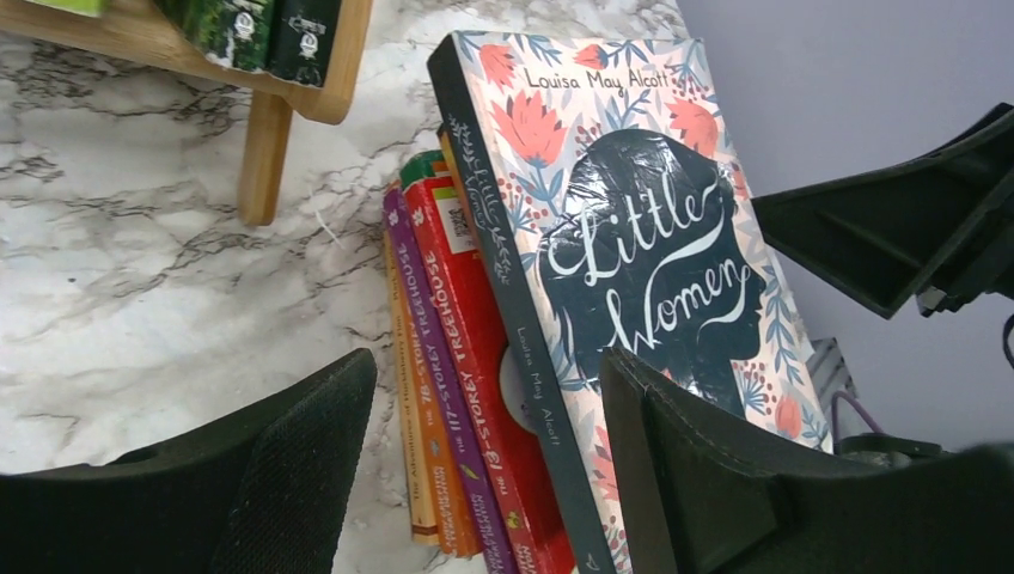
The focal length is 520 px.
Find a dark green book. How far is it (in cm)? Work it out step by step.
Position in the image: (304, 26)
Endpoints: (271, 33), (332, 44)
Size in pixels = sqrt((332 - 271)^2 + (44 - 33)^2) = 62 px
Real size ≈ 1.7 cm
Distance = focal length * real size / size in pixels = 520 * 1.7 / 62 = 14.3 cm
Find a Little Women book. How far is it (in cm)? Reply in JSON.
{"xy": [628, 263], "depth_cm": 19.5}
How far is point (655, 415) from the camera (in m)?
0.096
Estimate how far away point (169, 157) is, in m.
0.246
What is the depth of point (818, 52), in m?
0.610
